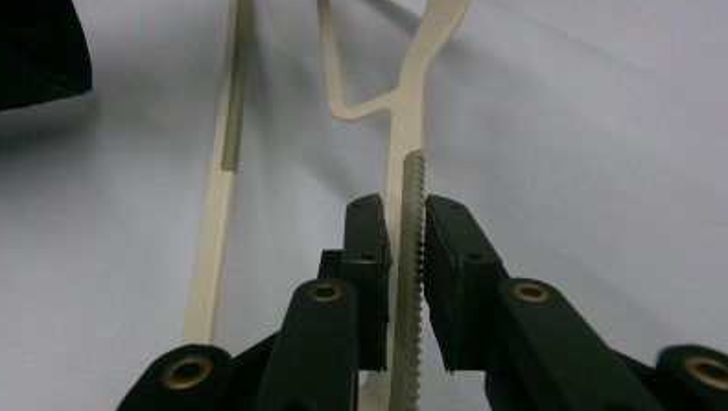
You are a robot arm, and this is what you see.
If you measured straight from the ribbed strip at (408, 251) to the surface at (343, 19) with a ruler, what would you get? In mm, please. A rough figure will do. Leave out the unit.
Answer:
183
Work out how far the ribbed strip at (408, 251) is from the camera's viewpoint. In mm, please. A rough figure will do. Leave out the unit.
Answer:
93
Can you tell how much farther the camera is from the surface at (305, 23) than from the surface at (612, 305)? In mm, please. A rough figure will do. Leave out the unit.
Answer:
83
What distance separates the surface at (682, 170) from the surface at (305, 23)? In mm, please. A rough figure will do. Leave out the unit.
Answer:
205
